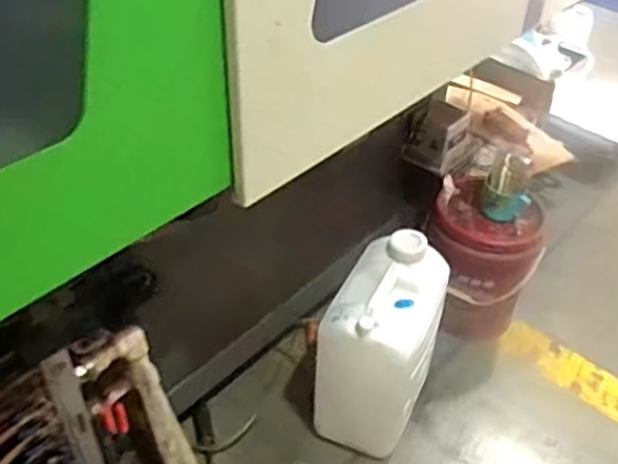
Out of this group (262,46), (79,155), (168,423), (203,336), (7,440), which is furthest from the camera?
(203,336)

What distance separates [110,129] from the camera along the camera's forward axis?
81.0cm

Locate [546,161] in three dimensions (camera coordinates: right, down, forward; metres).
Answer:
(0.799, -0.239, 2.292)

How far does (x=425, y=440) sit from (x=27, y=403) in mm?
954

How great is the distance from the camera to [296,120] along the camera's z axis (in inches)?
40.03

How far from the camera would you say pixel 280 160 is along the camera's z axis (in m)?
1.035

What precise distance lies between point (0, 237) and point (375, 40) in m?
0.601

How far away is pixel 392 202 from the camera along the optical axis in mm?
2013

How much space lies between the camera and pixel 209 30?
0.848 meters

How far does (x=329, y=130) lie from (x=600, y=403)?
3.723 feet

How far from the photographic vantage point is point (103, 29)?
74.2 centimetres

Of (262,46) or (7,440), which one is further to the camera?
(7,440)

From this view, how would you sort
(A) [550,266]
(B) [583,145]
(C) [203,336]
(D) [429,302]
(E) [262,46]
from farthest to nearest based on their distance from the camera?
1. (B) [583,145]
2. (A) [550,266]
3. (C) [203,336]
4. (D) [429,302]
5. (E) [262,46]

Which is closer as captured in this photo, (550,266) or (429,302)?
(429,302)

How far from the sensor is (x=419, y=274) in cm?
151.4

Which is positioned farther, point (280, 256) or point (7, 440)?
point (280, 256)

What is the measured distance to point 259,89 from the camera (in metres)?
0.926

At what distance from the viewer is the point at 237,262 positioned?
68.65 inches

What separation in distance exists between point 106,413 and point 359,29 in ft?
2.751

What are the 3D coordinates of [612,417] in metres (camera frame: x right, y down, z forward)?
(0.766, 0.468, 1.694)

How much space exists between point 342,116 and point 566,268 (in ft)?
3.995

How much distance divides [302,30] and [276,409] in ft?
3.376

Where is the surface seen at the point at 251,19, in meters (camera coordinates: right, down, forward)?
(-0.068, -0.257, 0.854)
